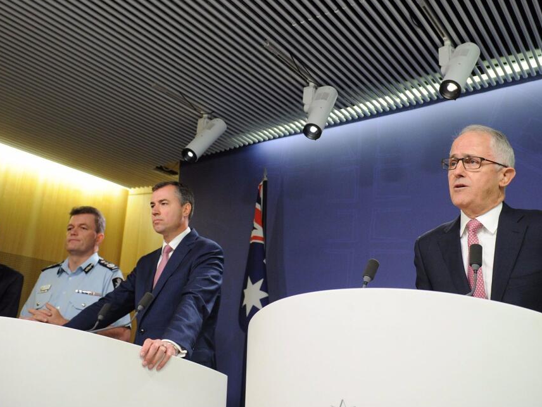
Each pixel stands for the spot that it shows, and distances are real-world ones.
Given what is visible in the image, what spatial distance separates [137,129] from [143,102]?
56 centimetres

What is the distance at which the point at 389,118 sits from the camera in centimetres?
492

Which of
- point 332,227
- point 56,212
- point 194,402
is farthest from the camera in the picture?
point 56,212

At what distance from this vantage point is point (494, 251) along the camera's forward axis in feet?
6.76

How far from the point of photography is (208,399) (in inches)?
82.0

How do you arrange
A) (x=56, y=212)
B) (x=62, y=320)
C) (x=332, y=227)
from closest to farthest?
(x=62, y=320)
(x=332, y=227)
(x=56, y=212)

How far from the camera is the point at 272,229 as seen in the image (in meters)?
5.33

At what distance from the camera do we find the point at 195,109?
16.4 feet

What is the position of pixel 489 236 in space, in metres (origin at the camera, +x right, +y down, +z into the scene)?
(0.79, 0.12, 2.16)

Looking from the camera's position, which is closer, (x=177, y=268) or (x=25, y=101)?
(x=177, y=268)

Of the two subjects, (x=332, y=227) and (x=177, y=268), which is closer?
(x=177, y=268)

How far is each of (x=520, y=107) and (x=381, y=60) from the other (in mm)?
1073

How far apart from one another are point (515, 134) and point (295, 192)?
6.25 feet

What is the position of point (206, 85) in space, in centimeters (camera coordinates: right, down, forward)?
(-50, -91, 461)

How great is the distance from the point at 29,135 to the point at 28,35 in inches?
74.7

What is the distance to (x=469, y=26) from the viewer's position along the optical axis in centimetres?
363

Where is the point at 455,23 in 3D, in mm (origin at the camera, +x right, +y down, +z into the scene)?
(1120, -1089, 3608)

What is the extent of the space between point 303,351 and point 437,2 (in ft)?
9.46

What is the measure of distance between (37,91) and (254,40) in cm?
196

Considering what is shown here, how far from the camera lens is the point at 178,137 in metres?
5.61

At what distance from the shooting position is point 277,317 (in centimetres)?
130

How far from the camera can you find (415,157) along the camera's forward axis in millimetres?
4660

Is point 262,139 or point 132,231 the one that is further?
point 132,231
